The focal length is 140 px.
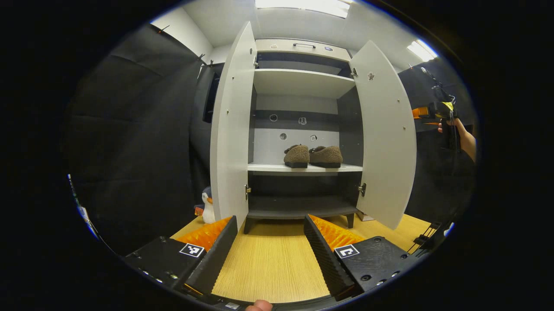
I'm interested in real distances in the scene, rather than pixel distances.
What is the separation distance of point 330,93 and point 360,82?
0.760ft

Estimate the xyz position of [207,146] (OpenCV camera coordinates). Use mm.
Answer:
(-437, -79, 812)

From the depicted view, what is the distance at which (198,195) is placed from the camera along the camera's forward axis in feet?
2.778

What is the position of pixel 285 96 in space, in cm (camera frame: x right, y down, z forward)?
(5.1, -38.5, 70.7)

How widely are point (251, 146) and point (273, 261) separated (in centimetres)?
58.0

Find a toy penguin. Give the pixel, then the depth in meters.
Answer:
(208, 206), 0.530 meters

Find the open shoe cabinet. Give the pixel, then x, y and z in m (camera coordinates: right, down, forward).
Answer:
[303,82], at (0.127, -0.398, 0.553)

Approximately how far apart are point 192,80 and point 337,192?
129.8 cm

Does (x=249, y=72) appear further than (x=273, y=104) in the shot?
No

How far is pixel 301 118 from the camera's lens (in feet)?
2.375

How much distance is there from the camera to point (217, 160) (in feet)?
0.715

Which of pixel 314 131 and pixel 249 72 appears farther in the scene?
pixel 314 131

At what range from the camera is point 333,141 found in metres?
0.738

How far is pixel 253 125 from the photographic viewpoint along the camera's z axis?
0.703 meters

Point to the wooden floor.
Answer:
[268, 263]

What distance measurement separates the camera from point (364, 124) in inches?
17.70

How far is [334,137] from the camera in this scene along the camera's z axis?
734mm

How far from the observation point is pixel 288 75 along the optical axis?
504 millimetres

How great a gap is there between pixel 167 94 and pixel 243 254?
991 millimetres

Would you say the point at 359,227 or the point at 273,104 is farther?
the point at 273,104
